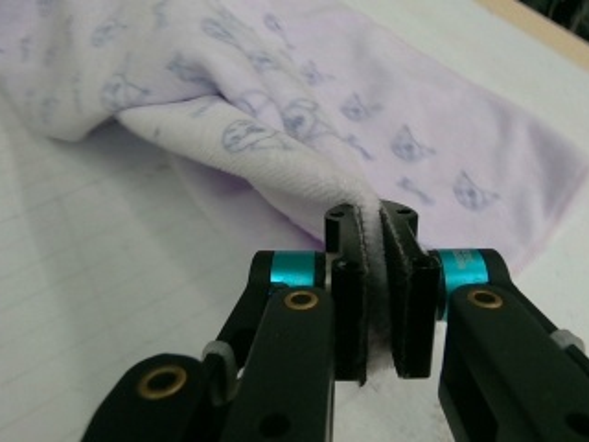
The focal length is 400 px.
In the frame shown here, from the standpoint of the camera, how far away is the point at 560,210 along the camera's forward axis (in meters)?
0.245

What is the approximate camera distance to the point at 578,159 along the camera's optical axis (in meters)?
0.269

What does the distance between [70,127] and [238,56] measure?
5.22 inches

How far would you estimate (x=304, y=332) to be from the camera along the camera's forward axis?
0.208ft

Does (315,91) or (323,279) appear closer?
(323,279)

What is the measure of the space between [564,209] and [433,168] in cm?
8.8

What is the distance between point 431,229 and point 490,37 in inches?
8.88

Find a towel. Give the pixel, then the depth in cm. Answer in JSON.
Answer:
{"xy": [304, 111], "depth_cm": 17.6}

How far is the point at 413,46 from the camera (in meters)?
0.339

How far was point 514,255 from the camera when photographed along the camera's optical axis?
229 millimetres

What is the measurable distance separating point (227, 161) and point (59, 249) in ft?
0.447

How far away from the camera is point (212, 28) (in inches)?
7.68

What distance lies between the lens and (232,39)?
7.67 inches

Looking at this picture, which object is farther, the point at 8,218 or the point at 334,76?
the point at 334,76

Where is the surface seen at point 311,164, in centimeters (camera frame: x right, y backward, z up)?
(0.7, -14.2, 2.0)

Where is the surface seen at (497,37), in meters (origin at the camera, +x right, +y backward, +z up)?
(0.187, -0.351, 0.168)

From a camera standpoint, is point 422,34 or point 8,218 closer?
point 8,218

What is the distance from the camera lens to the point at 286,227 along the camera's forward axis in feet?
0.791
